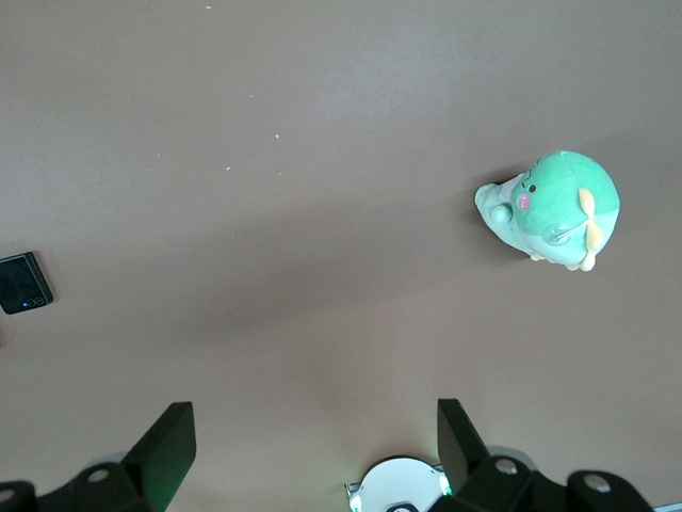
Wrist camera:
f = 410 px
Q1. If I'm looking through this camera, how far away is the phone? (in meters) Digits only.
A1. 0.610

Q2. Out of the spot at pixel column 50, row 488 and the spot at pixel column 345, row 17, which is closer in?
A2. spot at pixel column 345, row 17

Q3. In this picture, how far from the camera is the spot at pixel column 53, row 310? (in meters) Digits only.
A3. 0.640

